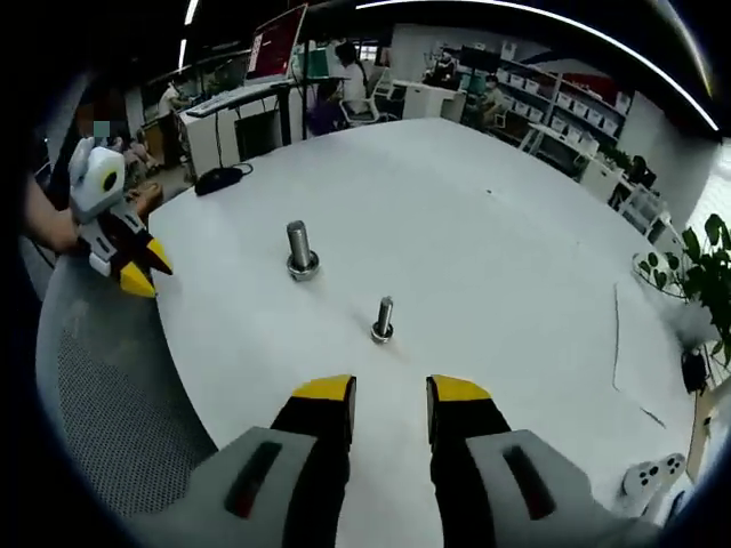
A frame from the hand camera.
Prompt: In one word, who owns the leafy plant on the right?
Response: Unknown

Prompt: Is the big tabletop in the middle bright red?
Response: No, the tabletop is white.

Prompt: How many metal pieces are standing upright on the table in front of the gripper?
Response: There are two metal pieces standing upright.

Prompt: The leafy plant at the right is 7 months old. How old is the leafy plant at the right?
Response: 7 months

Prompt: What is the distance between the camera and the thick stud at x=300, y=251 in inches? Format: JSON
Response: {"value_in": 9.5}

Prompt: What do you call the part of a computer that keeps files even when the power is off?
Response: The storage drive

